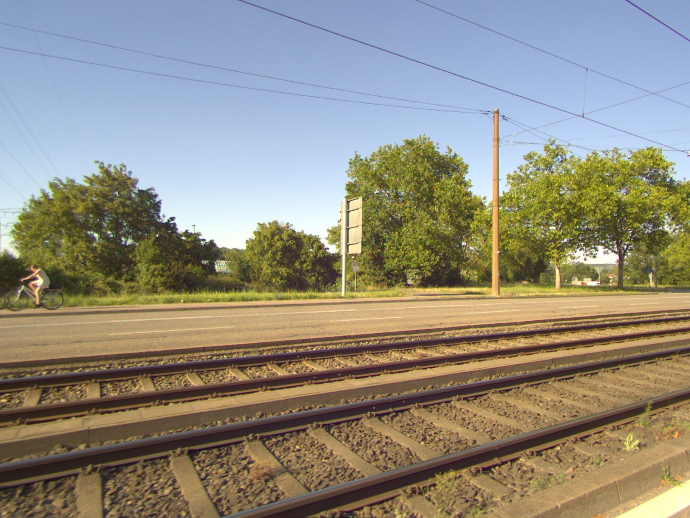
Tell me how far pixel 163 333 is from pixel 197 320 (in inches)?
96.3

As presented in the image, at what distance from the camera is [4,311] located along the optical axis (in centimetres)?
1408

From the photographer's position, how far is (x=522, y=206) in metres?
36.2

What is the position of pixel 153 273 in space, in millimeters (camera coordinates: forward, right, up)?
(25364, -11508, -821)

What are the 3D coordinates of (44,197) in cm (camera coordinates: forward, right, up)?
(2424, -1729, 341)

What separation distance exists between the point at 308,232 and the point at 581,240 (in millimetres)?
30646

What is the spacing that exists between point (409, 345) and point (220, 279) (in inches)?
837

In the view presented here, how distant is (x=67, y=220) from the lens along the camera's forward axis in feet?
80.5

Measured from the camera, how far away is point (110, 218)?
1047 inches

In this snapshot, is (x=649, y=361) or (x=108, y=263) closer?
(x=649, y=361)

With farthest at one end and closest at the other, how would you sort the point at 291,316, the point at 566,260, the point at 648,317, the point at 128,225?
the point at 566,260
the point at 128,225
the point at 648,317
the point at 291,316

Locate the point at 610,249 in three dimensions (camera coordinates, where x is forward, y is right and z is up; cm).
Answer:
(4968, 3077, 106)

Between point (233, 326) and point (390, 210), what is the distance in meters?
36.0

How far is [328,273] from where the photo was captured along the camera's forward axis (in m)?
53.4

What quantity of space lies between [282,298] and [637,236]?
4044 cm

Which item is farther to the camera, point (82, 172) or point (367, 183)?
point (367, 183)

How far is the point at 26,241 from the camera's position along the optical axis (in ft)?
92.0

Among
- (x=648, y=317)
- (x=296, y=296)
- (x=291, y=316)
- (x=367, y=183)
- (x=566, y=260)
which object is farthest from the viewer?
(x=367, y=183)

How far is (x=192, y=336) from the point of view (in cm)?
936

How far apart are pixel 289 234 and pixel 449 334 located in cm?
2297

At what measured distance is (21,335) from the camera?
9.17 m

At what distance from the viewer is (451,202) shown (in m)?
43.1

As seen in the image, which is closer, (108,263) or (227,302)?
(227,302)
